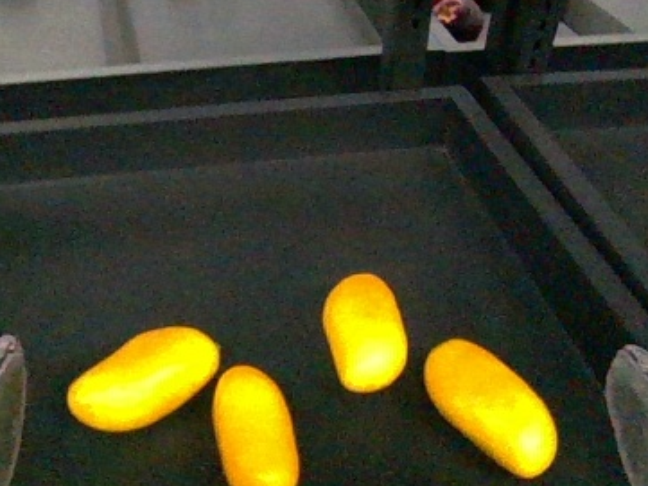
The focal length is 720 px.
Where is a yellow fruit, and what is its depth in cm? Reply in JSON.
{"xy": [481, 397], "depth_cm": 52.4}
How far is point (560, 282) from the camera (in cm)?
64.2
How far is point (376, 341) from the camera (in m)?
0.58
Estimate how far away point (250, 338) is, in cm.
64.3
